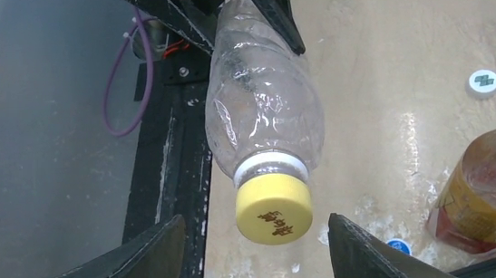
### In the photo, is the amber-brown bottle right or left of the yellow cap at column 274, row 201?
Right.

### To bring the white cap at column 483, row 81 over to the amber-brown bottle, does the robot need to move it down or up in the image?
Down.

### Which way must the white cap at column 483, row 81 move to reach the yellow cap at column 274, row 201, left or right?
Left.

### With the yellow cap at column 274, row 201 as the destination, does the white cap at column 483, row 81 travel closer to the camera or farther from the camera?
Closer.

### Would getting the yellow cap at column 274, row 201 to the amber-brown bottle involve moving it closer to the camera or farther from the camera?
Farther.

